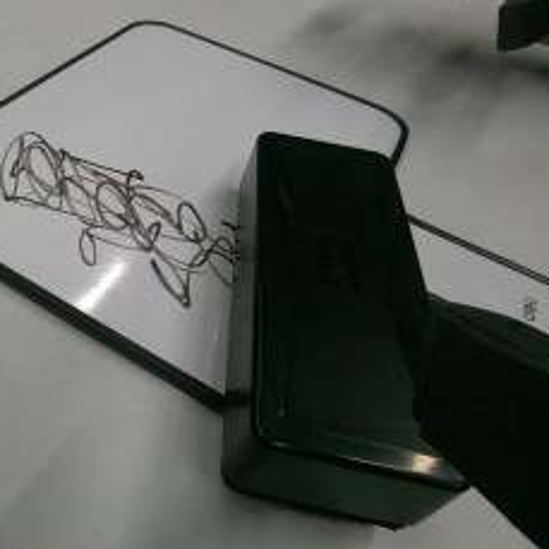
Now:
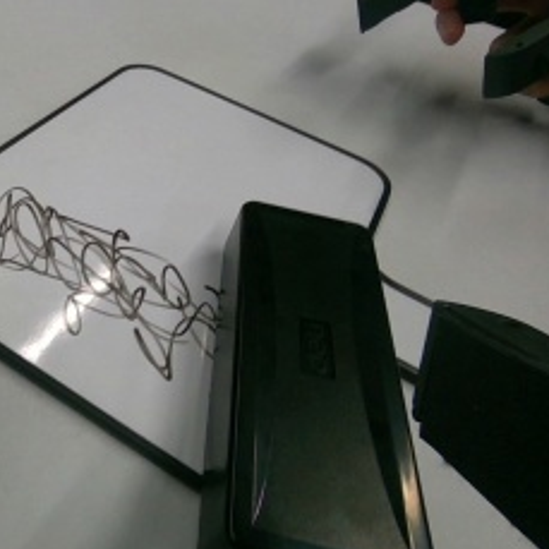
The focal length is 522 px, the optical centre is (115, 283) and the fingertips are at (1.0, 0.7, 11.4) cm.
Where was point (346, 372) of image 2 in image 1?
[370, 284]
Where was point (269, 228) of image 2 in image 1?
[287, 156]
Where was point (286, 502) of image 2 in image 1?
[314, 401]
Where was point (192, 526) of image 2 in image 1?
[216, 444]
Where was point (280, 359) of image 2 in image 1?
[302, 272]
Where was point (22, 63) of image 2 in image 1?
[31, 21]
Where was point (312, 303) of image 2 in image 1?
[334, 222]
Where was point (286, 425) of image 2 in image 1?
[310, 331]
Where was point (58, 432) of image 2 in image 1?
[77, 357]
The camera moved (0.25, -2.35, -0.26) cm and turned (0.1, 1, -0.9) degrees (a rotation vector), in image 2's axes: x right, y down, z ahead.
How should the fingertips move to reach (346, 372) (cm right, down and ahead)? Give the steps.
Same point in image 1: (370, 284)
Lens distortion: small
With the camera's turn undone = (370, 284) rotated by (-0.1, -1, 0.9) degrees = (359, 289)
Parallax in y = 289 - 372 = -83 px
Pixels from centre = 289 - 283 = 6 px
Depth = (focal length * move down - pixels from centre * move ahead) / parallax = (522 * (-2.35) - 6 * (-0.26)) / (-83) = (-1226.7 - (-1.56)) / (-83) = -1225.14 / (-83) = 14.8 cm
Right of the camera = (x - centre x) * depth / focal length = (346 - 115) * 14.8 / 522 = 6.5 cm
Down from the camera = (y - centre y) * depth / focal length = (372 - 283) * 14.8 / 522 = 2.5 cm
From the fingertips = (right, down, depth) - fingertips = (6.5, 2.5, 14.8) - (1.0, 0.7, 11.4) = (5.5, 1.8, 3.4) cm
Would the fingertips close on that exact spot? no
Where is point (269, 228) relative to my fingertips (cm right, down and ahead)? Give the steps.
Same point in image 1: (287, 156)
Lens distortion: small
With the camera's turn undone = (287, 156) rotated by (-0.1, -1, 0.9) degrees = (279, 160)
Parallax in y = 160 - 228 = -68 px
Pixels from centre = 160 - 283 = -123 px
Depth = (focal length * move down - pixels from centre * move ahead) / parallax = (522 * (-2.35) - (-123) * (-0.26)) / (-68) = (-1226.7 - 31.98) / (-68) = -1258.68 / (-68) = 18.5 cm
Right of the camera = (x - centre x) * depth / focal length = (269 - 115) * 18.5 / 522 = 5.5 cm
Down from the camera = (y - centre y) * depth / focal length = (228 - 283) * 18.5 / 522 = -1.9 cm
From the fingertips = (right, down, depth) - fingertips = (5.5, -1.9, 18.5) - (1.0, 0.7, 11.4) = (4.5, -2.6, 7.1) cm
Would the fingertips close on that exact spot? no
